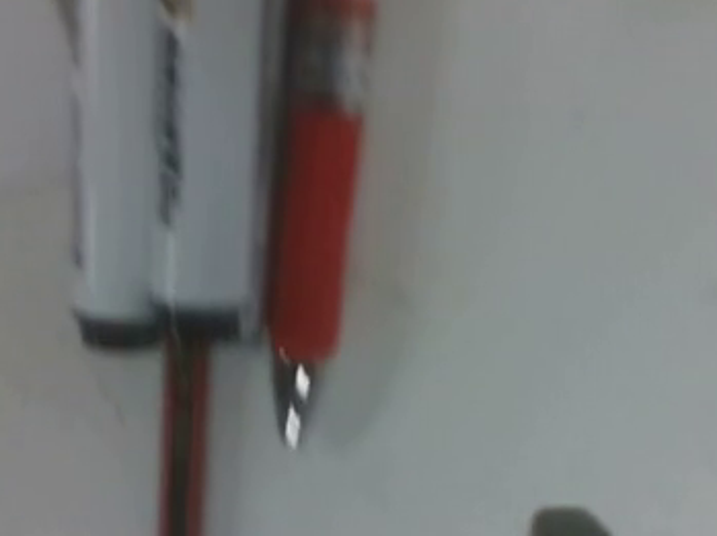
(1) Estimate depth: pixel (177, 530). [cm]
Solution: 21.9 centimeters.
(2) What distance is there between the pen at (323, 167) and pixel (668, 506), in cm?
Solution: 8.6 centimeters.
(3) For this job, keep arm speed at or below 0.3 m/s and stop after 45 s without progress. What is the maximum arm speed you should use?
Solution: 0.3 m/s
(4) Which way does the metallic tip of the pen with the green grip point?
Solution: The pen's grip is red, not green, and its tip points toward the bottom of the photo.
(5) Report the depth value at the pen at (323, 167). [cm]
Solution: 19.9 centimeters.
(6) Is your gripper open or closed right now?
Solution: Can't tell from this view
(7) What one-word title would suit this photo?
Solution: Stationery
